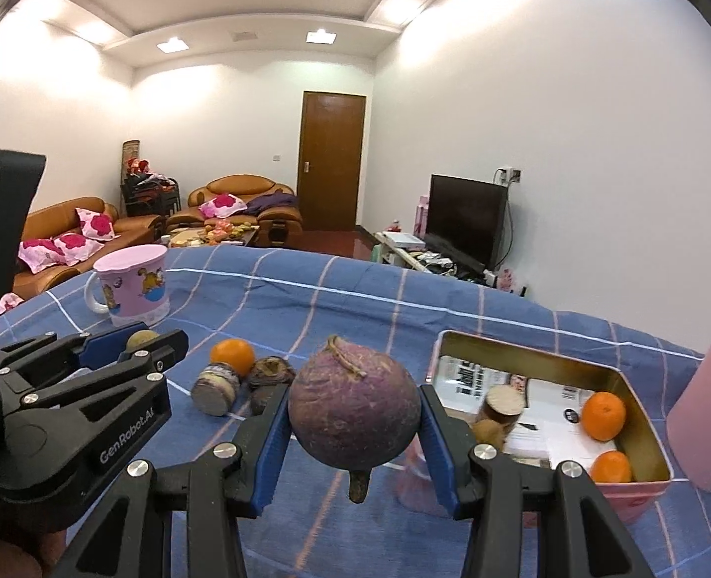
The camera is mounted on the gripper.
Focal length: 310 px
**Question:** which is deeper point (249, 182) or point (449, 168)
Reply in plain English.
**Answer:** Point (249, 182) is farther.

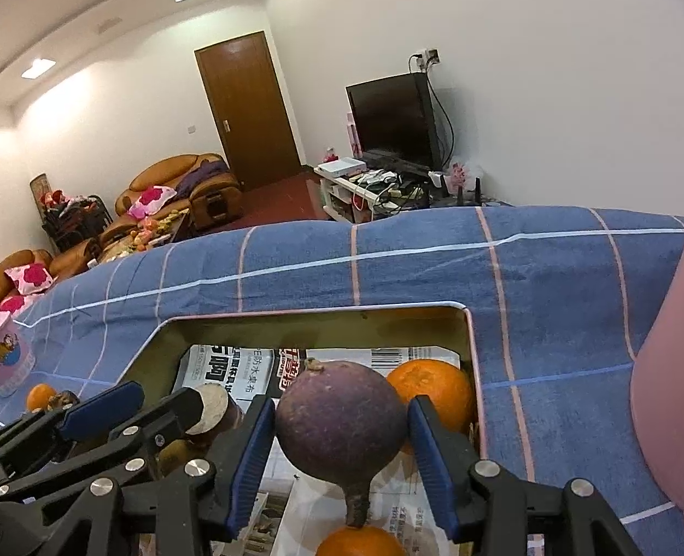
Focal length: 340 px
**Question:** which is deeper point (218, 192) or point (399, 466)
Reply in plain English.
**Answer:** Point (218, 192) is farther.

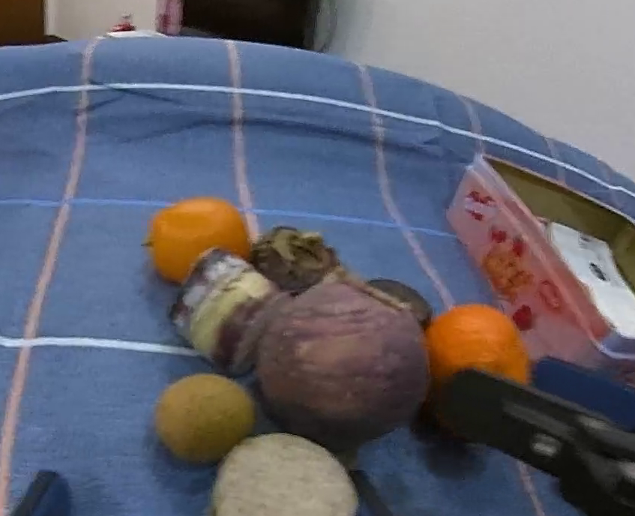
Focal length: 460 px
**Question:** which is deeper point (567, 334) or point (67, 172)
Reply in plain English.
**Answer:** Point (67, 172) is farther.

